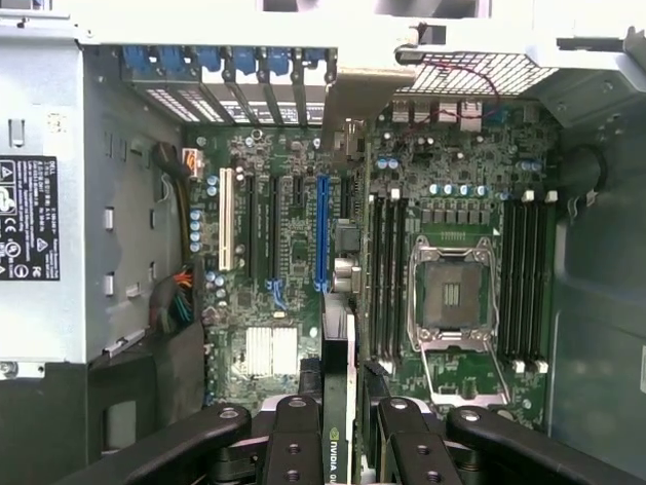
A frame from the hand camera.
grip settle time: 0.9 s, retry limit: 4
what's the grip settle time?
The grip settle time is 0.9 s.
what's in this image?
A black two-fingered gripper is holding an NVIDIA card over the green circuit boards inside an open computer case.
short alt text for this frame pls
Robot gripper holding a graphics card inside an open desktop PC.
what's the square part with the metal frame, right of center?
A CPU socket
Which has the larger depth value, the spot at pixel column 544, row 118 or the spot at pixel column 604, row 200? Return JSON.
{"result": "spot at pixel column 544, row 118"}
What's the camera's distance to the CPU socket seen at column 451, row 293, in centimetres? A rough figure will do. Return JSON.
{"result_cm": 36}
